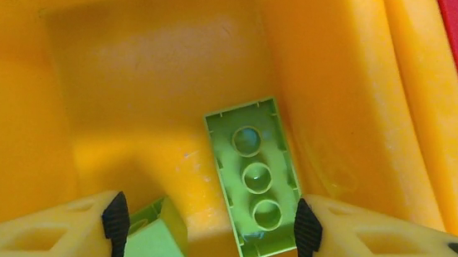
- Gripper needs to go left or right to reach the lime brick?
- right
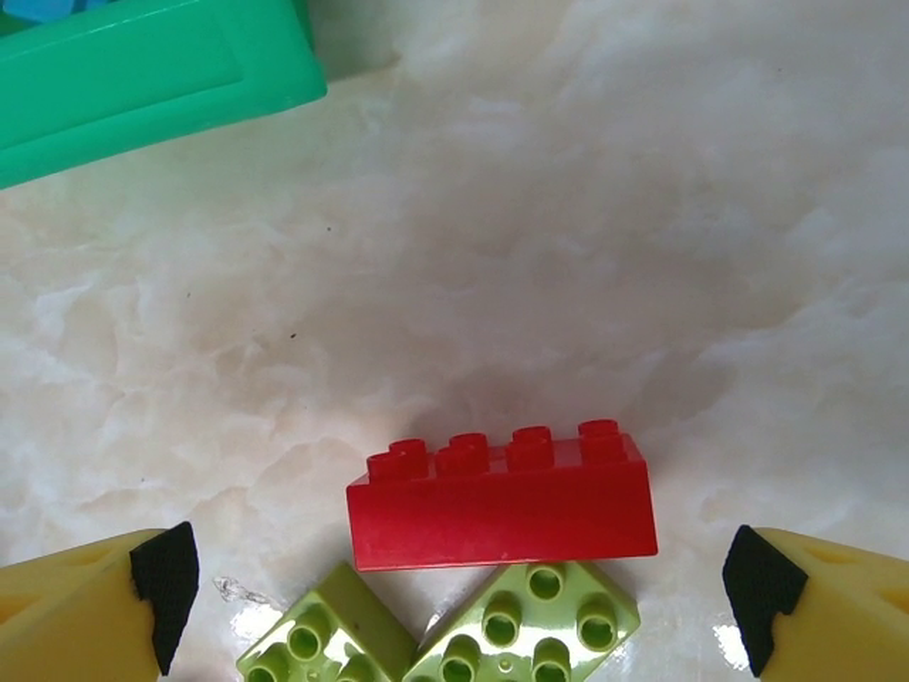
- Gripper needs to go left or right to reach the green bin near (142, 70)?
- left
